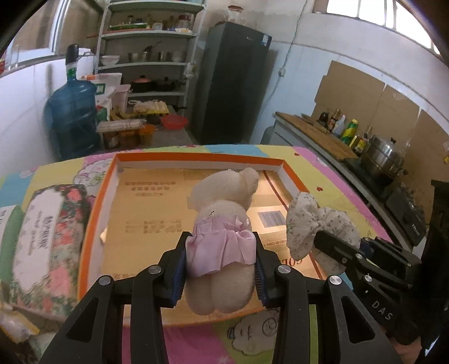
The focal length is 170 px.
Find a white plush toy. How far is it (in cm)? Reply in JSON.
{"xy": [220, 251], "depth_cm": 8.5}
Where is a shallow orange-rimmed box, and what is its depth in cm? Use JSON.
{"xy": [91, 261], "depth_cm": 12.2}
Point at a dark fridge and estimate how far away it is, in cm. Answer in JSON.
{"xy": [228, 86], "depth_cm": 159.8}
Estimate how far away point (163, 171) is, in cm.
26.2
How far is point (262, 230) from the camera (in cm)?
21.8
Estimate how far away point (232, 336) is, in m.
0.12
